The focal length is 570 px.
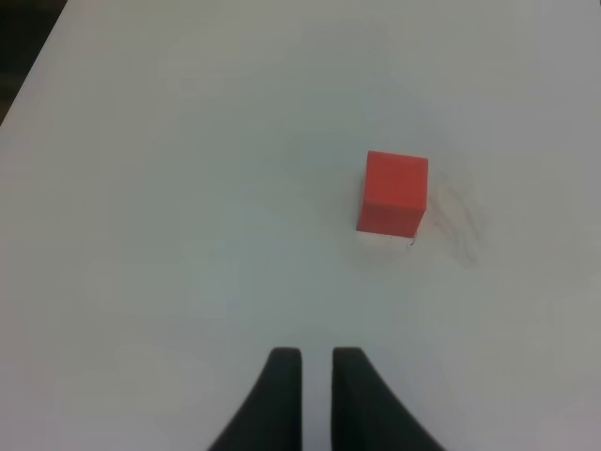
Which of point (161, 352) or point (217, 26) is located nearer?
point (161, 352)

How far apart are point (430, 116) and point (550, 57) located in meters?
0.121

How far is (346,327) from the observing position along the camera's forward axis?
0.354m

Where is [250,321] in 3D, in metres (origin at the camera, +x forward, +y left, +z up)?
(0.355, 0.031, -0.062)

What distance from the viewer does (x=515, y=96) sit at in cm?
44.8

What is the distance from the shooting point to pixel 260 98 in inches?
17.54

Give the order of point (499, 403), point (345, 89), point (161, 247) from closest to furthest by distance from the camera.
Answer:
point (499, 403), point (161, 247), point (345, 89)

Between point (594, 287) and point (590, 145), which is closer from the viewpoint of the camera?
point (594, 287)

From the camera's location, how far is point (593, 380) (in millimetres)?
339

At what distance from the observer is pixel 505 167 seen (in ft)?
1.358

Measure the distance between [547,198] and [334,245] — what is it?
0.154m

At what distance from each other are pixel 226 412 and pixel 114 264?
0.400ft

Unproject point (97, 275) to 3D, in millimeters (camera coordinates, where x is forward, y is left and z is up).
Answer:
(370, 130, -34)

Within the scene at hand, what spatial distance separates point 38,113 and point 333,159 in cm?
22.7

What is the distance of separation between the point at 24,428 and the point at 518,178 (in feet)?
1.161

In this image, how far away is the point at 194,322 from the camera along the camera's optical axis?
13.94 inches

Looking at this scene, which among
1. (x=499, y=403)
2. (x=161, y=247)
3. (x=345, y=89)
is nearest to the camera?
(x=499, y=403)

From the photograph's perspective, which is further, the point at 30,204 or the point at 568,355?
the point at 30,204

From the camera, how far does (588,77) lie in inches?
18.03

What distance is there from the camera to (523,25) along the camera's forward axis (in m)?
0.487

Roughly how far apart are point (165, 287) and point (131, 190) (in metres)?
0.080

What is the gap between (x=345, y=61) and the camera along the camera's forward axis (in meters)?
0.466

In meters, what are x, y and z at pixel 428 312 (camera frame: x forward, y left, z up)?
(0.359, -0.081, -0.056)
